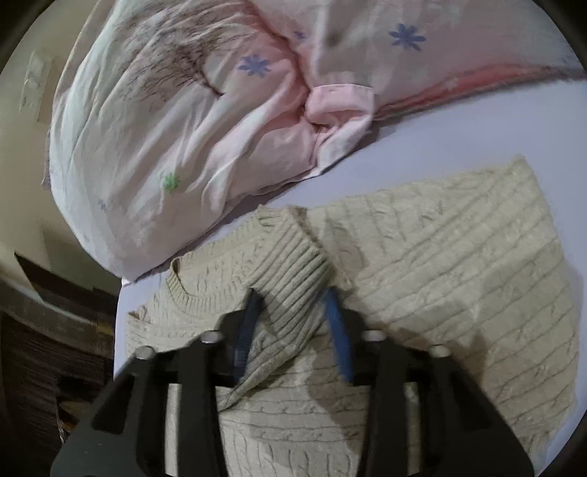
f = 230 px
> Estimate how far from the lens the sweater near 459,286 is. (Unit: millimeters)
78
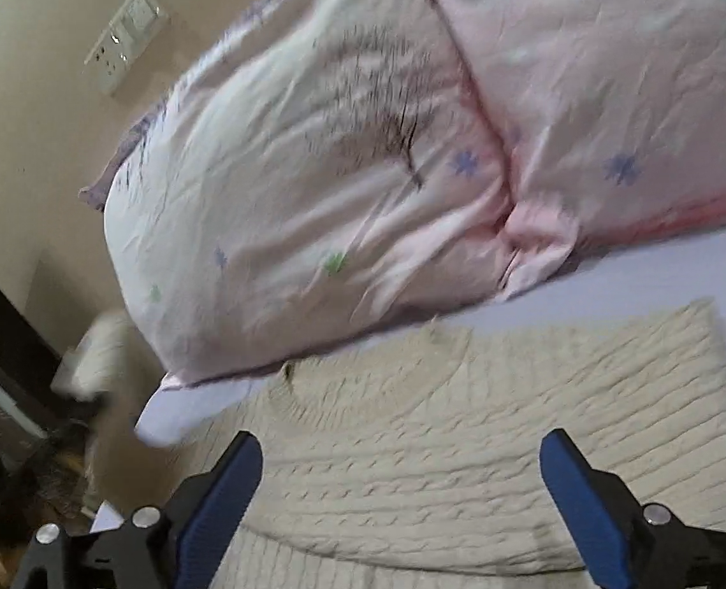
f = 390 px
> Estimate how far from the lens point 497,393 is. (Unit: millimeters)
222
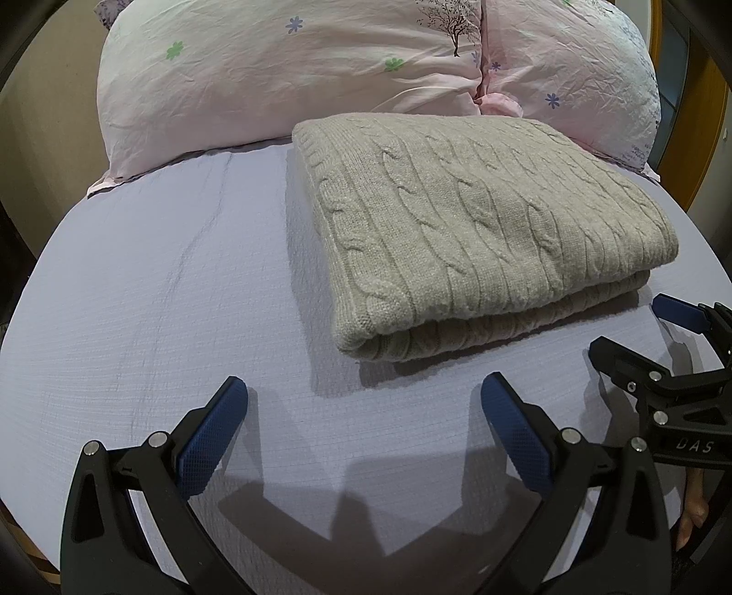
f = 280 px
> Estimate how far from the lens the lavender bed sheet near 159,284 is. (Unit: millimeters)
150
